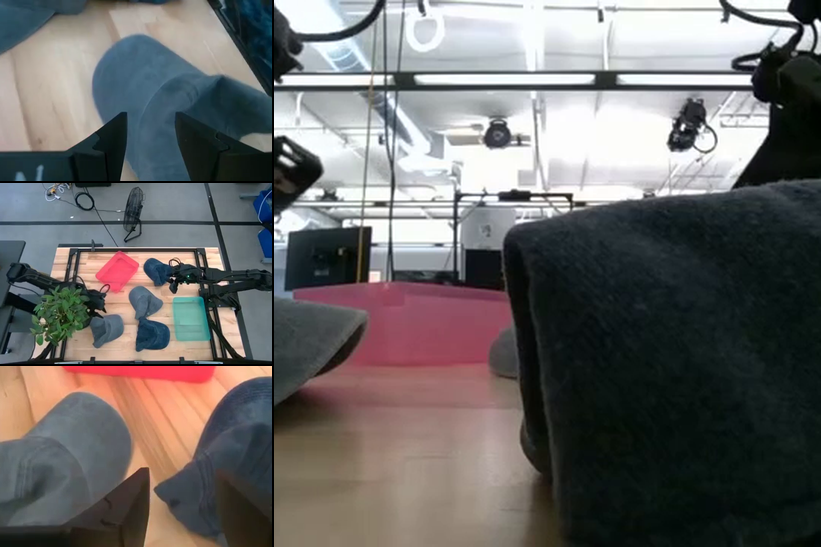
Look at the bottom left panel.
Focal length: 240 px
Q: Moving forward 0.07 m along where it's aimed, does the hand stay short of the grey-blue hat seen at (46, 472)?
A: yes
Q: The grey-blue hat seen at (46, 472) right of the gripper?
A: no
